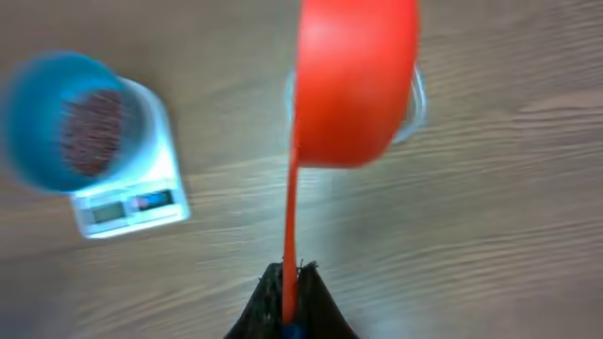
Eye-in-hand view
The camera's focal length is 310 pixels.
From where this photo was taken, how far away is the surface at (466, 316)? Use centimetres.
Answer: I'd estimate 40.8 centimetres.
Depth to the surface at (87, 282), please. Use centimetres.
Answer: Roughly 45.4 centimetres from the viewpoint.
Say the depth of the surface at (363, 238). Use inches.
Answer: Its depth is about 16.6 inches.
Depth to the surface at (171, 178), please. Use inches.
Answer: Roughly 16.7 inches.
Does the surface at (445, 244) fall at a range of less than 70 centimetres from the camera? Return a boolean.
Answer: true
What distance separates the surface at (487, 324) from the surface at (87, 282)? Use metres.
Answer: Straight line: 0.574 metres.
